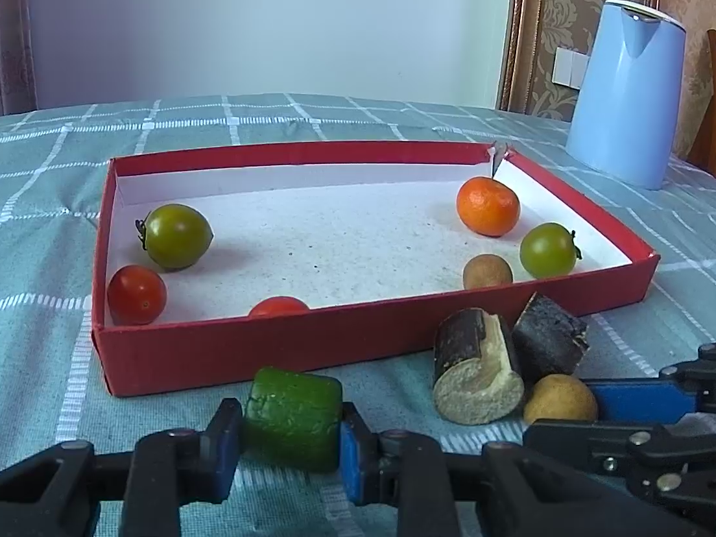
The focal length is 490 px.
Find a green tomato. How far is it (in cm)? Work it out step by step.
Location: (176, 234)
Edge pixels: (147, 254), (204, 216)
Size in the image = sqrt((204 - 147)**2 + (254 - 216)**2) = 69 px
Physical size ~ 3.4 cm
Distance = focal length * physical size / size in the image = 490 * 3.4 / 69 = 24.1 cm
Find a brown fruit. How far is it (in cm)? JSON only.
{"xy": [486, 269], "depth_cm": 22.9}
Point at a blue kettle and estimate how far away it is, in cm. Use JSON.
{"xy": [626, 111], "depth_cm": 45.3}
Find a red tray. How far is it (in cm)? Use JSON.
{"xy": [212, 296], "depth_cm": 23.1}
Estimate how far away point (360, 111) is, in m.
0.581
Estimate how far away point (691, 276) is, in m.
0.289
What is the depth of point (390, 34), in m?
1.009
